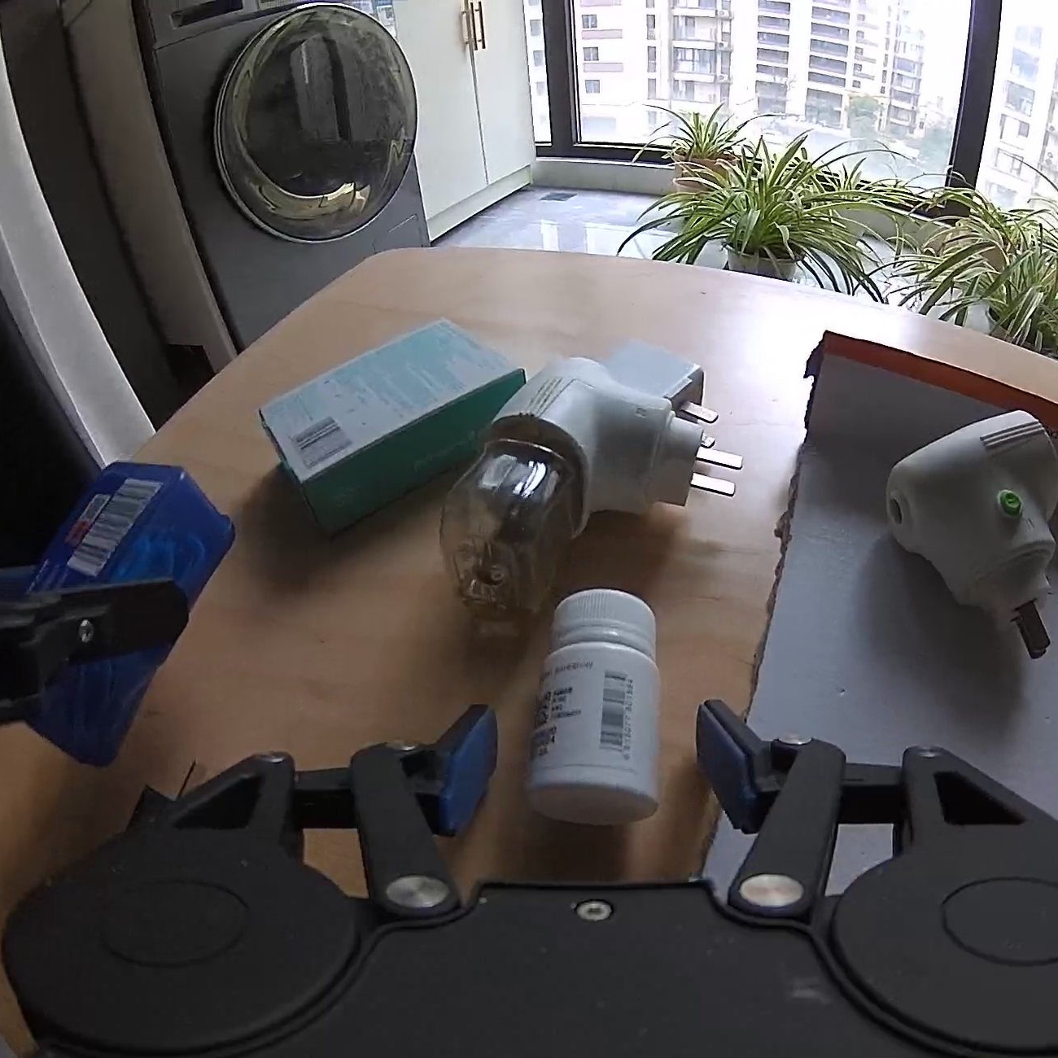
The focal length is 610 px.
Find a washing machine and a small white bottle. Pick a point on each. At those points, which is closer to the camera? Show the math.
Washing machine: pixel (257, 170), depth ≈ 73.1 cm
Small white bottle: pixel (596, 710), depth ≈ 12.7 cm
Compare the depths: 12.7 < 73.1
Answer: small white bottle
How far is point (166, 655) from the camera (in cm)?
13.6
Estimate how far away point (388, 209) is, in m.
1.083
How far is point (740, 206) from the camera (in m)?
0.940
